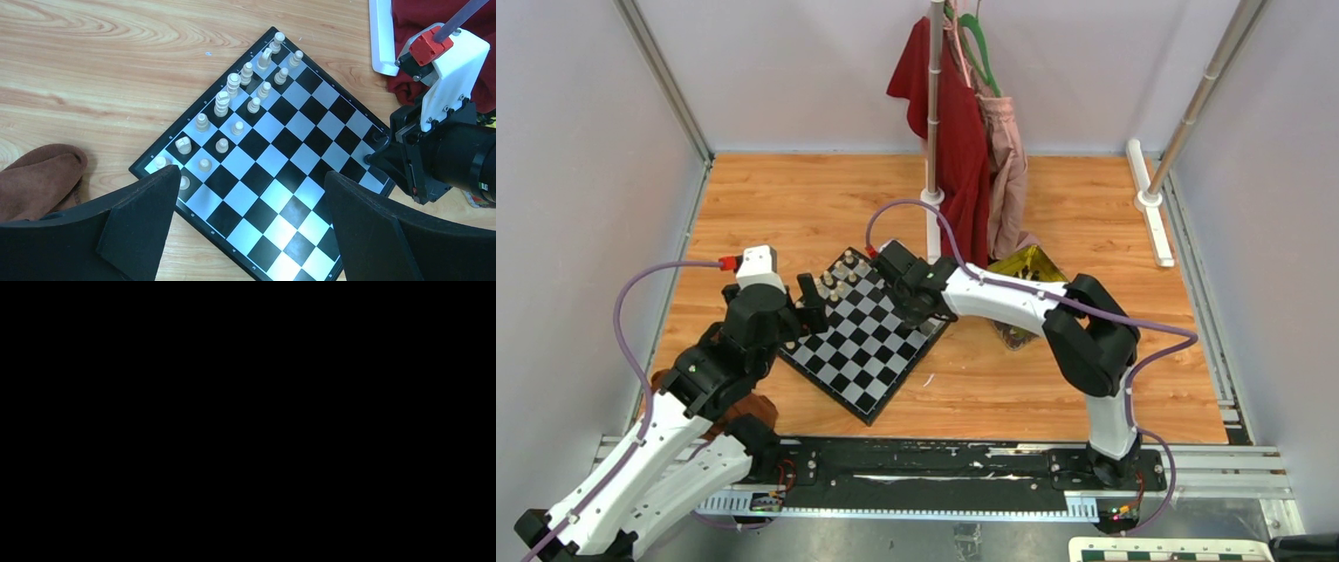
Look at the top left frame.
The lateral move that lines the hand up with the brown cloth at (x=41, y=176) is 22.0 cm to the left.
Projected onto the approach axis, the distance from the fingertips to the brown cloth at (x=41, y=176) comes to 5.4 cm.
